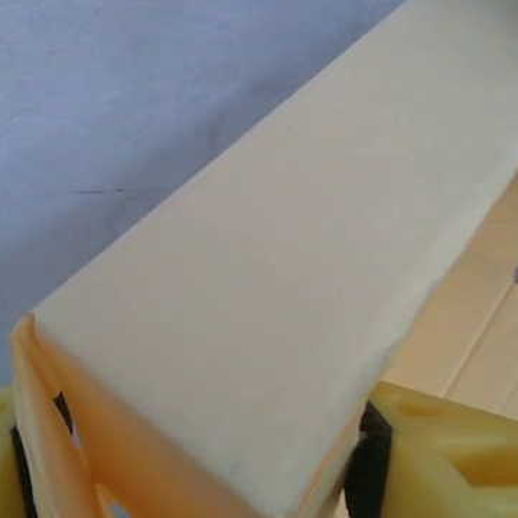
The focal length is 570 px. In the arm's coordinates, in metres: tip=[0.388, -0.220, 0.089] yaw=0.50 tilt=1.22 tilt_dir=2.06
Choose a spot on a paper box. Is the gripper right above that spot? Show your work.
Paper box: pixel (211, 357)
Going straight down, the gripper lands at: (203, 411)
Error right in the picture ≈ 0.000 m
Error up in the picture ≈ -0.004 m
Picture right, in the arm's axes = (cos(yaw), sin(yaw)) = (cos(0.50), sin(0.50)) = (0.878, 0.479)
Picture up, in the arm's axes = (-sin(yaw), cos(yaw)) = (-0.479, 0.878)
Move = error right × picture right + error up × picture up = 0.000 × (0.878, 0.479) + (-0.004) × (-0.479, 0.878) = (0.002, -0.004) m
New position = tip + move = (0.388, -0.220) + (0.002, -0.004) = (0.390, -0.224) m
Distance to move = √(0.002² + (-0.004)²) = 0.004 m
Lined up (within 0.02 m)? 0.004 < 0.02, so yes
